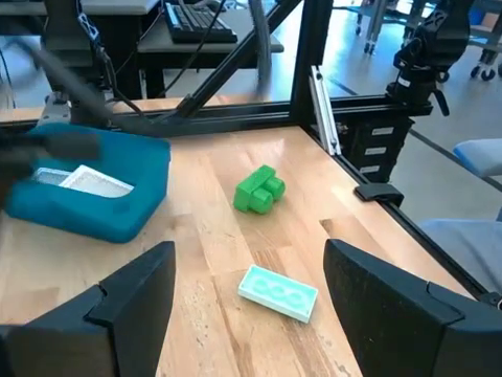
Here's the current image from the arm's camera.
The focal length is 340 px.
Sideways adjustment for the teal bin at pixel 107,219, in centimeters? left by 11.8 centimeters
Sideways adjustment for the green plastic block at pixel 260,190, in centimeters? right by 4.1 centimeters
How much distance separates the camera from the teal bin, in centimeters? ~33.2 centimeters
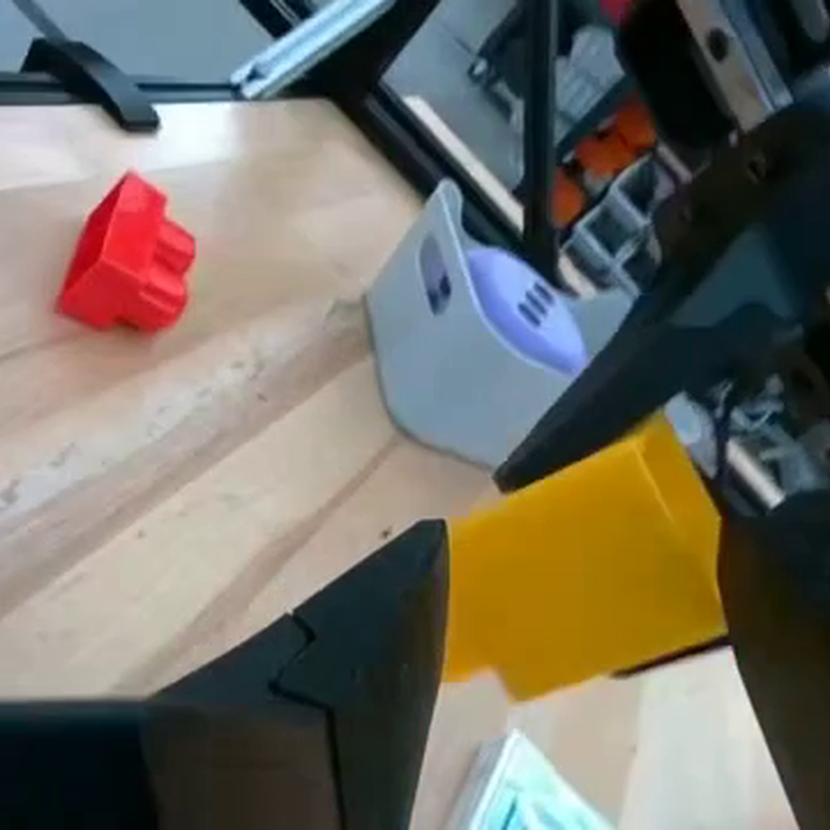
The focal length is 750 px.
How much distance separates the camera from the yellow block, in centimeters? ~11.7 centimeters
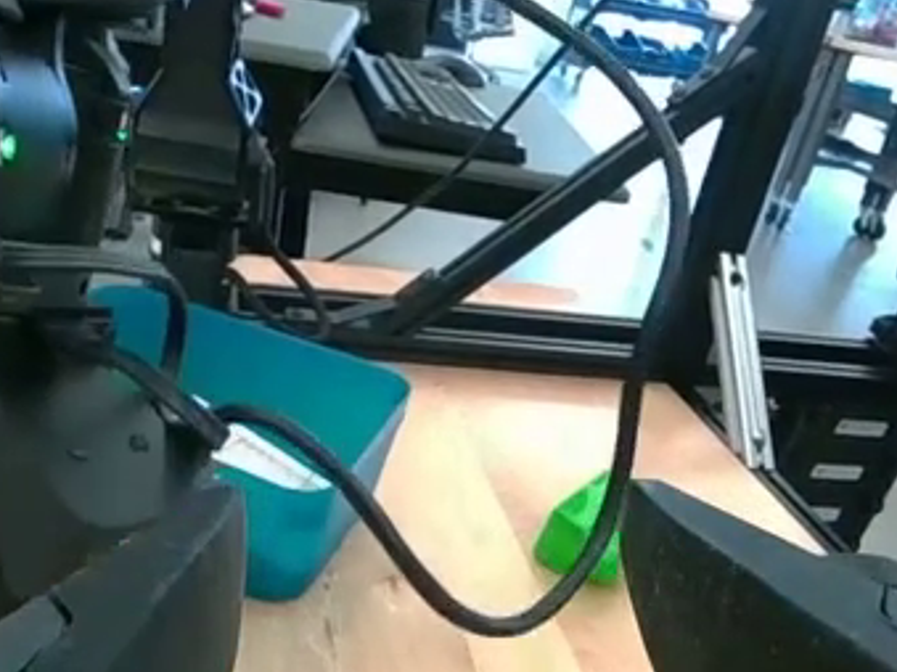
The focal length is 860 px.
How much distance separates the camera from the teal bin at pixel 250,366, in centimeters? ~46.5 centimeters
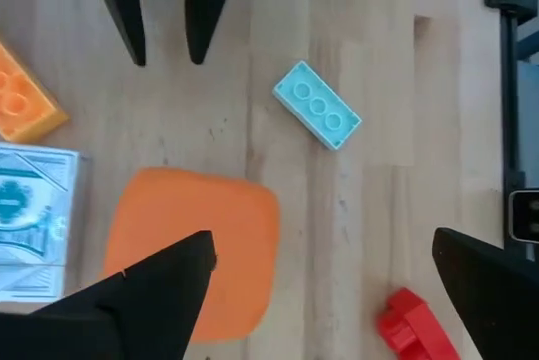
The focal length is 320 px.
How much distance separates the camera from the orange brick at pixel 16,105, in centimeters? ~18.7 centimeters
